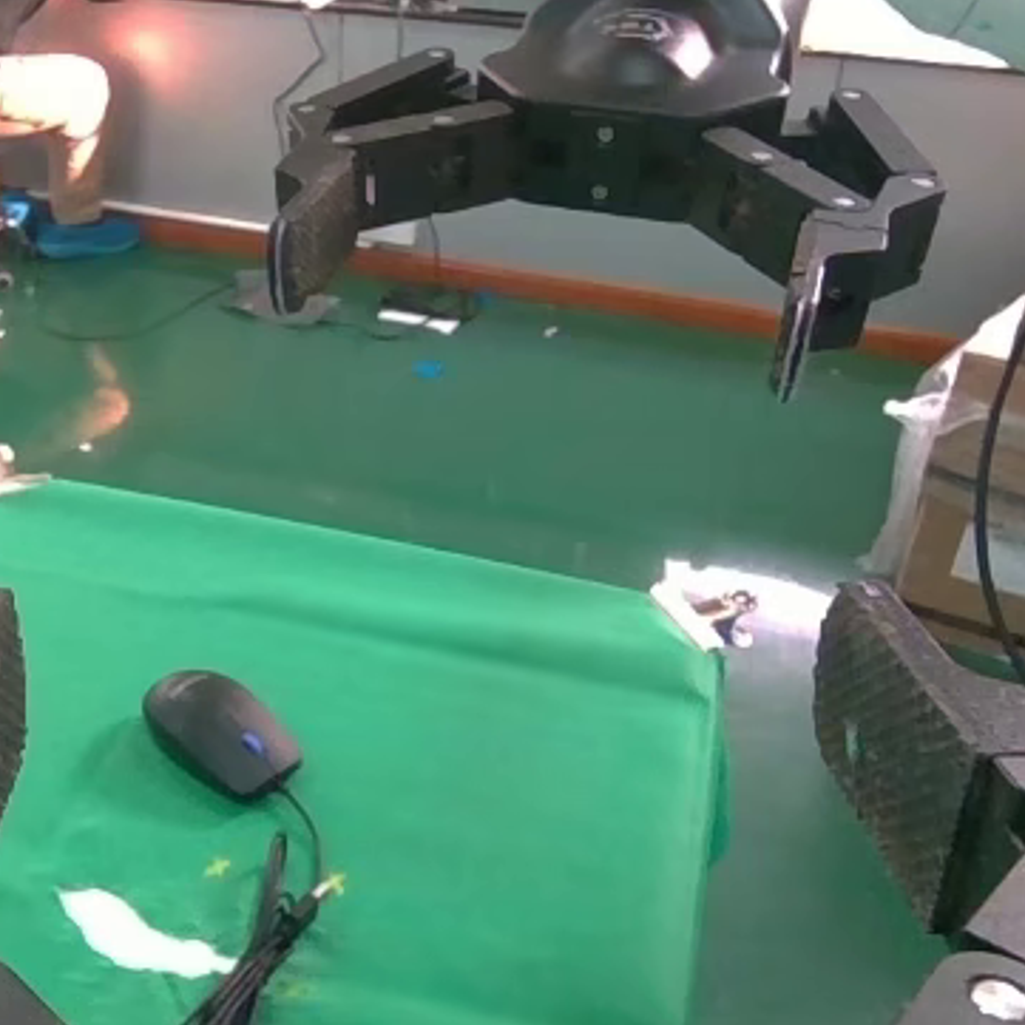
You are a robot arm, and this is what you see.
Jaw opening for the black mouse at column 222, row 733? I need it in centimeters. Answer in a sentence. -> For the black mouse at column 222, row 733, the width is 5.7 cm.
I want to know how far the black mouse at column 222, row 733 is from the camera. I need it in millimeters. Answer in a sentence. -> The range from the camera to the black mouse at column 222, row 733 is 719 mm.
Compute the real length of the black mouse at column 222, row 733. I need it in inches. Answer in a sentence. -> The span of the black mouse at column 222, row 733 along its longest direction is 3.8 in.
